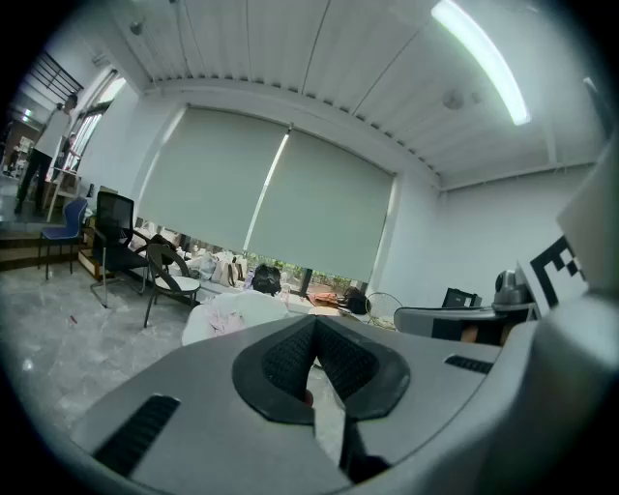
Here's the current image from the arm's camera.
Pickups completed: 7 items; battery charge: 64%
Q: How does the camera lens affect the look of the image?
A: It gives a wide fisheye view with curved lines and dark corners.
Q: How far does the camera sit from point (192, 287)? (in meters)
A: 1.03 meters
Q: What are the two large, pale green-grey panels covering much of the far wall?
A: window blinds
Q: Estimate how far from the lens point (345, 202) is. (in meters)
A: 1.88 meters
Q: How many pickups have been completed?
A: 7 items
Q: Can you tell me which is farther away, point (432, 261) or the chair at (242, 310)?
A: point (432, 261)
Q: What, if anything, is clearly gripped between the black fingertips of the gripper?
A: nothing clearly visible
